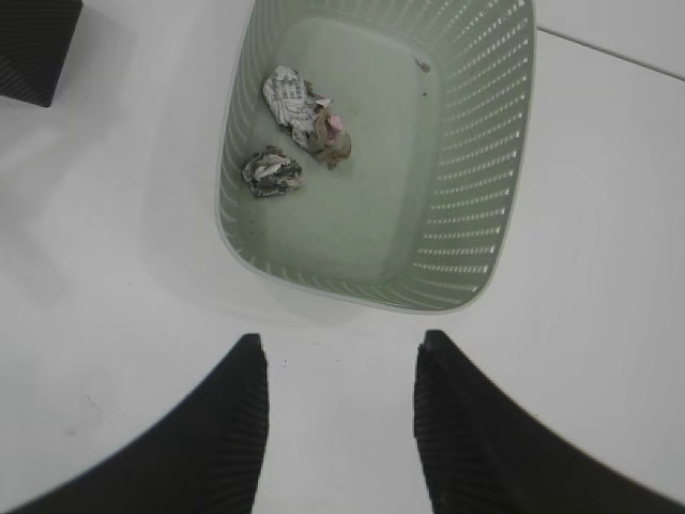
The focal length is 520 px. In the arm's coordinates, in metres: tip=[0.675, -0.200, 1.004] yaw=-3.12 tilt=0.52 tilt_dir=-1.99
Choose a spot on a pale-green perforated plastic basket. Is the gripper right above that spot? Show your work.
Pale-green perforated plastic basket: pixel (476, 181)
Going straight down, the gripper lands at: (251, 290)
Error right in the image ≈ 0.132 m
Error up in the image ≈ 0.067 m
Image right, in the arm's axes = (cos(yaw), sin(yaw)) = (cos(-3.12), sin(-3.12)) = (-1.000, -0.022)
Image up, in the arm's axes = (-sin(yaw), cos(yaw)) = (0.022, -1.000)
Move = error right × image right + error up × image up = 0.132 × (-1.000, -0.022) + 0.067 × (0.022, -1.000) = (-0.131, -0.070) m
Goal = tip + move = (0.675, -0.200) + (-0.131, -0.070) = (0.544, -0.270) m
Length of the move = √((-0.131)² + (-0.070)²) = 0.149 m
Lined up (within 0.02 m)? 0.149 ≥ 0.02, so no
